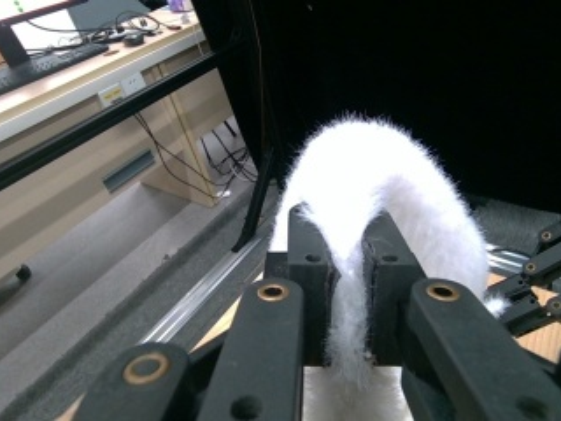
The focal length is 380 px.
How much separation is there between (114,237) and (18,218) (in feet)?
1.84

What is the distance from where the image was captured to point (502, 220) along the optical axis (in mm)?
1297

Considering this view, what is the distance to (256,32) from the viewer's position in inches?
45.60

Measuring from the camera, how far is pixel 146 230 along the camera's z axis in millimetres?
1703

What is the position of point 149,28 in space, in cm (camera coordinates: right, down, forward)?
(-49.3, -68.8, 145.6)

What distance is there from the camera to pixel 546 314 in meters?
0.21

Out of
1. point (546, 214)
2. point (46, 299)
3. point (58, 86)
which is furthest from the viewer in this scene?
point (46, 299)

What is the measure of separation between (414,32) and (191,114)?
891mm

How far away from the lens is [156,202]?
185.5 cm

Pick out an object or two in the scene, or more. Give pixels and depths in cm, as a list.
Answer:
- keyboard [37,67]: 129.4 cm

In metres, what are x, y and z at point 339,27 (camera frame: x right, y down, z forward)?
(0.190, -0.592, 1.219)

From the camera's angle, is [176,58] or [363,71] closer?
[363,71]

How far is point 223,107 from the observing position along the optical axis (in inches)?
66.23

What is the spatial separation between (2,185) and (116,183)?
22.04 inches

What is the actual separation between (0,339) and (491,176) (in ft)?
5.96

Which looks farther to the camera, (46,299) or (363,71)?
(46,299)

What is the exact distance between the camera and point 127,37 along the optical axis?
53.95 inches

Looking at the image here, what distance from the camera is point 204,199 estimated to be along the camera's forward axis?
172.7 cm
